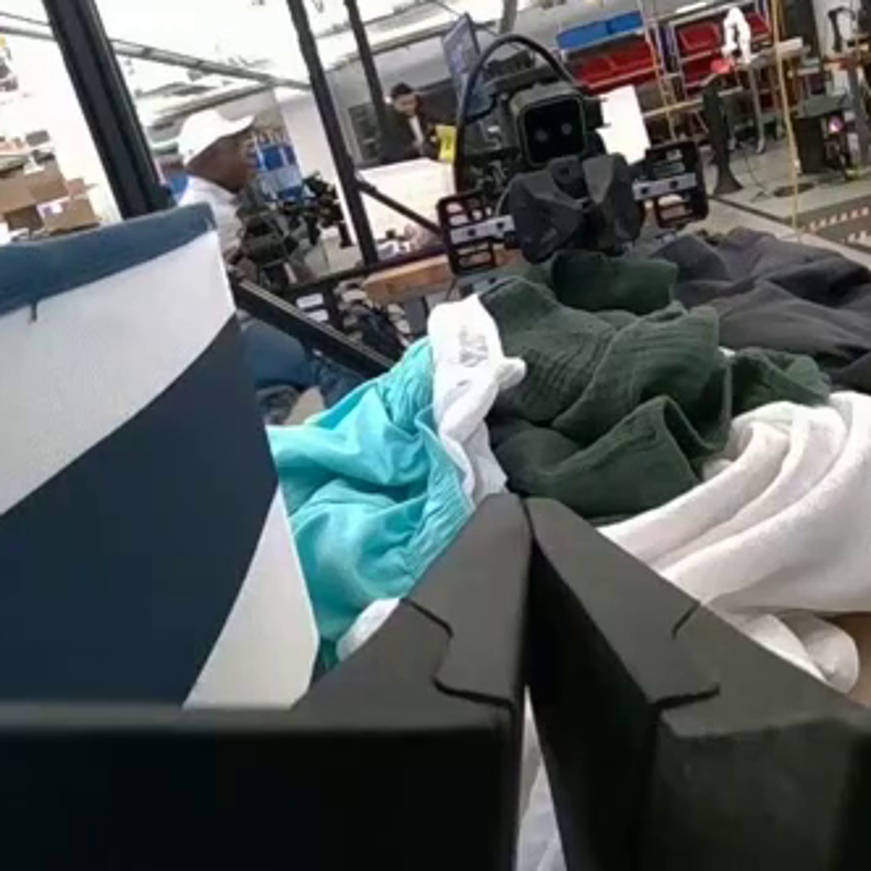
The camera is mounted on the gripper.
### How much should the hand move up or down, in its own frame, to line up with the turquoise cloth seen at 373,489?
15.5 centimetres down

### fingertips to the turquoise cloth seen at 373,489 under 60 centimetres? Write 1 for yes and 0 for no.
1

